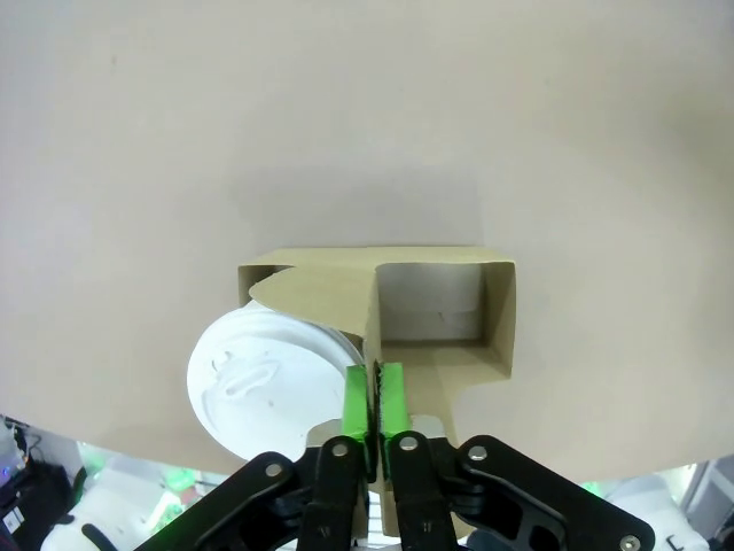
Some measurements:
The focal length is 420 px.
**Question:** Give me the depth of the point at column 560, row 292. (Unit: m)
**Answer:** Approximately 0.345 m

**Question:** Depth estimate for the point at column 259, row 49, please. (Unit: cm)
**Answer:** Approximately 32.1 cm

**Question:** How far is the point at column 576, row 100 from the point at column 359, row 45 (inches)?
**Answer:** Approximately 7.8 in

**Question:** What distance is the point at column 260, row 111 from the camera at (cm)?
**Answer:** Approximately 33.1 cm

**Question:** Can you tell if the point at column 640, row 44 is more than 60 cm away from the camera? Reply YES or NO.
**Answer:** NO

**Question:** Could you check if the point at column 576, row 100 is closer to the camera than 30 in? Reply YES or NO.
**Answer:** YES

